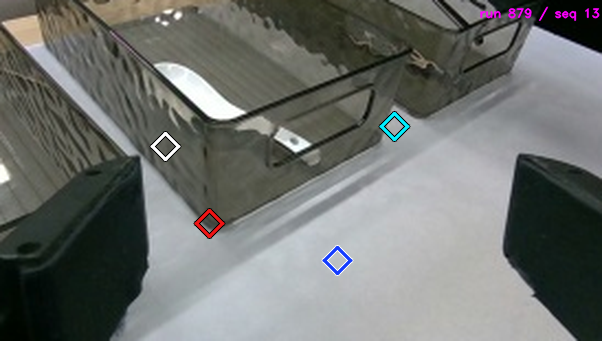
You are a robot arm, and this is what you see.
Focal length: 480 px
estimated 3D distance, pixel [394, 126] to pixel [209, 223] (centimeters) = 17.0
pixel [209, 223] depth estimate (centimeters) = 26.7
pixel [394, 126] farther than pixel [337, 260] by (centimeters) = 10.1
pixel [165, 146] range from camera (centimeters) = 26.9
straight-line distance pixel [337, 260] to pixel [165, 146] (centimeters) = 11.6
